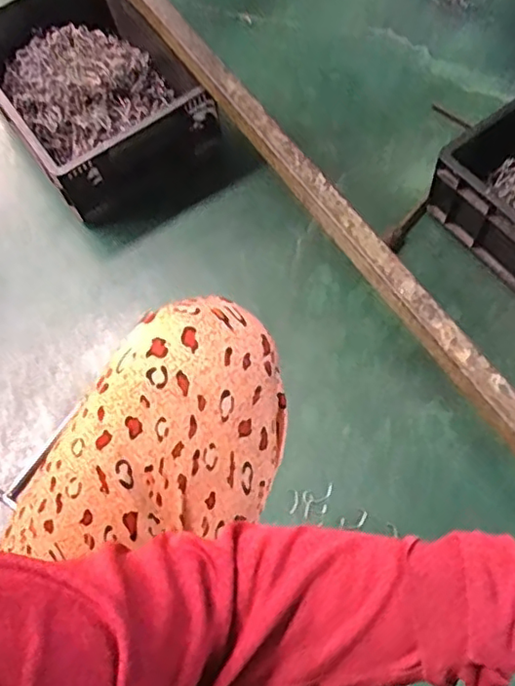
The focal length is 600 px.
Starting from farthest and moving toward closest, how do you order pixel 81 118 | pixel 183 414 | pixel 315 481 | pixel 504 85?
1. pixel 504 85
2. pixel 81 118
3. pixel 315 481
4. pixel 183 414

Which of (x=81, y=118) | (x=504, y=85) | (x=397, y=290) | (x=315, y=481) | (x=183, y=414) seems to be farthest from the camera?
(x=504, y=85)

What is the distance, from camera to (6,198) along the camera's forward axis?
89.3 centimetres

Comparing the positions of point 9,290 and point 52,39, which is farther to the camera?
point 52,39

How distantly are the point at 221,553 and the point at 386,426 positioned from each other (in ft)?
1.505

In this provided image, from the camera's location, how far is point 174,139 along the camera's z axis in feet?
2.790

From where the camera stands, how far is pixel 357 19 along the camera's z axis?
1.066 metres

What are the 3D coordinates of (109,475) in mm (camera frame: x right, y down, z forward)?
(-83, 74, 336)

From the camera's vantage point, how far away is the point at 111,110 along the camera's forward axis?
882 millimetres

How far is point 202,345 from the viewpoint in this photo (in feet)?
1.101

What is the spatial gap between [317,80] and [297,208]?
0.258 meters

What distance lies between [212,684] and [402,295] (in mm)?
443

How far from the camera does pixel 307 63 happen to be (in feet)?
3.305

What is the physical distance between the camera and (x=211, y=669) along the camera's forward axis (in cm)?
26.8

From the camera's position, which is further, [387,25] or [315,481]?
[387,25]

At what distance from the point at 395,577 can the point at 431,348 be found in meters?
0.348

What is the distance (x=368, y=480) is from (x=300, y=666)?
16.64 inches

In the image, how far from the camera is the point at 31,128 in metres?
0.863

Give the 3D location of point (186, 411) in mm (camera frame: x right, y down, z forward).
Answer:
(-39, 38, 334)

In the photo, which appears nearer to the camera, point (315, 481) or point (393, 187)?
point (315, 481)

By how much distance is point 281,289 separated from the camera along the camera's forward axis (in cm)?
82.8

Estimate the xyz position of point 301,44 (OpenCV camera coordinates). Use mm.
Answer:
(75, -506, 1034)

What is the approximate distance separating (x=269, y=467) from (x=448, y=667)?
0.146 m
